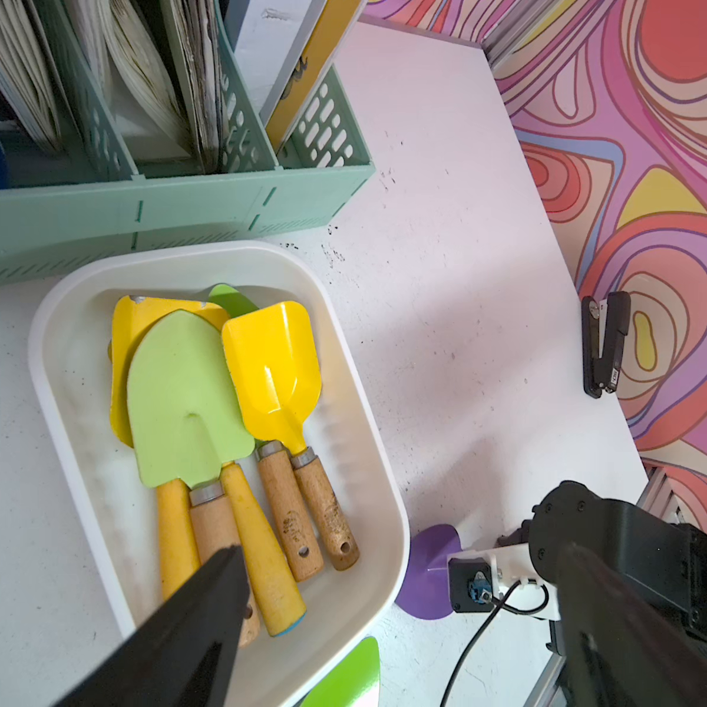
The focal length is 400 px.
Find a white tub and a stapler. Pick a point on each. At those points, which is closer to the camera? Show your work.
White tub: pixel (281, 666), depth ≈ 23.1 cm
Stapler: pixel (603, 315), depth ≈ 61.6 cm
Depths: 23.1 < 61.6
Closer to the camera: white tub
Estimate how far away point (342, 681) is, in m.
0.29
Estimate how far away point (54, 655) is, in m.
0.21
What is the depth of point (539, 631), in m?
0.42
